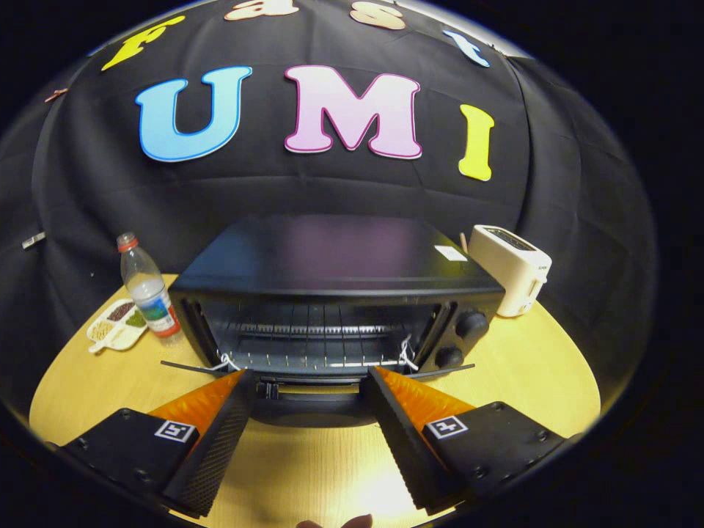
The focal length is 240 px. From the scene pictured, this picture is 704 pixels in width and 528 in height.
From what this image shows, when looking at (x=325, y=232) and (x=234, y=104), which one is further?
(x=234, y=104)

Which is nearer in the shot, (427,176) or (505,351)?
(505,351)

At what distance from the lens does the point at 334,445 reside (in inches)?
8.13

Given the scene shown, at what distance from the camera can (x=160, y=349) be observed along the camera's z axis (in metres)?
0.299

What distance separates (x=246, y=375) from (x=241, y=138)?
0.547m

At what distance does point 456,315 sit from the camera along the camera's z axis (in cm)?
22.4

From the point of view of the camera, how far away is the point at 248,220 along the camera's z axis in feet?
1.088

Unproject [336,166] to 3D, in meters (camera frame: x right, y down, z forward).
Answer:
(-0.030, -0.266, 0.532)

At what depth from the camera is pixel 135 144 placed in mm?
334

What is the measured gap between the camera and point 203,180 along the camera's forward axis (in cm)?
45.7

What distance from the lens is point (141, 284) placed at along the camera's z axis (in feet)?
0.755

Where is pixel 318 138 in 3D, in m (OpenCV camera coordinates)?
(-0.065, -0.336, 0.487)

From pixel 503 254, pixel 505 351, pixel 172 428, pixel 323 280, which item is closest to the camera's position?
pixel 172 428

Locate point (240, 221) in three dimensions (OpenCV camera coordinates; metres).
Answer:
(-0.164, -0.074, 0.326)

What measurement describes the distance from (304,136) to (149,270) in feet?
1.487

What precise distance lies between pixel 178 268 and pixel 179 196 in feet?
0.767

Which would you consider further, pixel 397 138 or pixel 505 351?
pixel 397 138

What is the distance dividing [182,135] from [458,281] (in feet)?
2.071

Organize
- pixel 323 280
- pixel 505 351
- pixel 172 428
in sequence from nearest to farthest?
pixel 172 428, pixel 323 280, pixel 505 351

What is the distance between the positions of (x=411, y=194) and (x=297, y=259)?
19.26 inches

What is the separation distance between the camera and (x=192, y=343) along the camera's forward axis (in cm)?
20.6

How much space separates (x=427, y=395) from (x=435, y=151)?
66.8 centimetres

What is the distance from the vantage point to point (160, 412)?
2.36 inches
